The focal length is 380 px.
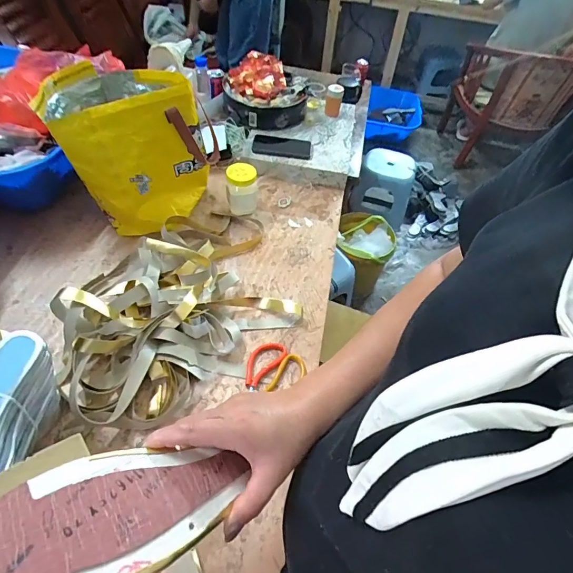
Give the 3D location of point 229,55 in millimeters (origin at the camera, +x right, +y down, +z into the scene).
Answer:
(-310, -1266, 2104)

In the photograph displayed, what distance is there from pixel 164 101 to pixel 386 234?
1.050 meters

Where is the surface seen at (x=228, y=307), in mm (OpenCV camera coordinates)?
(-119, 44, 787)

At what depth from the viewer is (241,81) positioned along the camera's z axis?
1161mm

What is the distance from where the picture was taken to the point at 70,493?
25.2 cm

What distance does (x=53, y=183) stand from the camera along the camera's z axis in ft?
2.826

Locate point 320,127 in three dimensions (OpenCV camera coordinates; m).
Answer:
(0.104, -0.488, 1.181)

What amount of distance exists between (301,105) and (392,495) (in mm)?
1176

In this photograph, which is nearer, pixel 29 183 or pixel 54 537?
pixel 54 537

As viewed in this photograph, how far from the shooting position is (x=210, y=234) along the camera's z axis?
88.8cm

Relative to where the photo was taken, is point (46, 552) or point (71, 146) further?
point (71, 146)

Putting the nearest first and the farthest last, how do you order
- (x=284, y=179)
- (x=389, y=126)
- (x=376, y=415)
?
(x=376, y=415) → (x=284, y=179) → (x=389, y=126)

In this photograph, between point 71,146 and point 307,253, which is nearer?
point 71,146

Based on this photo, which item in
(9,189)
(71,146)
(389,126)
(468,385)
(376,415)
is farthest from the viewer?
(389,126)

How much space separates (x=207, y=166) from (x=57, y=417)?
602 millimetres

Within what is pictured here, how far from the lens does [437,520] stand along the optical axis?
0.146m

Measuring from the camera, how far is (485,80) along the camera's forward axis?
87.37 inches

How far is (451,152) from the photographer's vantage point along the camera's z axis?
2545 millimetres

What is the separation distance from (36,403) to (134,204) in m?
0.428

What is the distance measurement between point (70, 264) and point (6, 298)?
0.133 m

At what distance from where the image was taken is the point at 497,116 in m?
2.110

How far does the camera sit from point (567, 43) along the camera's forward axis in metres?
2.017

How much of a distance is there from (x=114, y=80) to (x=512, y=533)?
104.1cm
